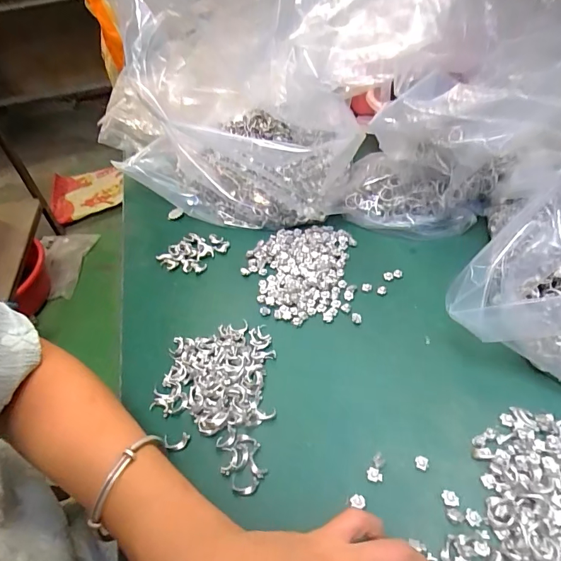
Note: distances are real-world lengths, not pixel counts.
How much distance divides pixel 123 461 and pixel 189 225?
0.325 m

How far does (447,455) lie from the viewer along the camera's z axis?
1.004 feet

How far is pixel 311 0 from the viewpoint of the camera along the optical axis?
0.533m

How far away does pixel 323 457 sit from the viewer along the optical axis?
31.4cm

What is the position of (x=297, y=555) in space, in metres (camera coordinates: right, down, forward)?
(0.008, 0.141, 0.214)

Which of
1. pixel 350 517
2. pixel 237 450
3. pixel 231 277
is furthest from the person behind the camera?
pixel 231 277

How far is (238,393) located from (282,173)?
11.26 inches

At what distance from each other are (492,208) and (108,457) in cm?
46.1

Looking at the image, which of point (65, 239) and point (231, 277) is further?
point (65, 239)

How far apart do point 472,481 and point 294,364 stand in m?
0.154

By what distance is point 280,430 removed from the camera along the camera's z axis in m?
0.328

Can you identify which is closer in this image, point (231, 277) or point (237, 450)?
point (237, 450)

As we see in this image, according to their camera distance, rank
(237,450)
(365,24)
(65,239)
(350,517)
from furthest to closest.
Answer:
(65,239) → (365,24) → (237,450) → (350,517)

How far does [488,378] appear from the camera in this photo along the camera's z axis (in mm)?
346

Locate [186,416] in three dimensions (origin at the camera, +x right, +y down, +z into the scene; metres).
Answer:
(-0.078, 0.111, 0.334)

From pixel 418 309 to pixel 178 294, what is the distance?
247 millimetres

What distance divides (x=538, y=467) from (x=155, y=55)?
0.546 m

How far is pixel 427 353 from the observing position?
0.370 meters

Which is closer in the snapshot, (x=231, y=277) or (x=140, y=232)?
(x=231, y=277)

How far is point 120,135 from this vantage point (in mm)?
640

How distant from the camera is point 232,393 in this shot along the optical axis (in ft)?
1.131

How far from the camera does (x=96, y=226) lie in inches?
66.18

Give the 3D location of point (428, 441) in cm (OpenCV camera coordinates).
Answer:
(11.0, 12.0, 31.5)
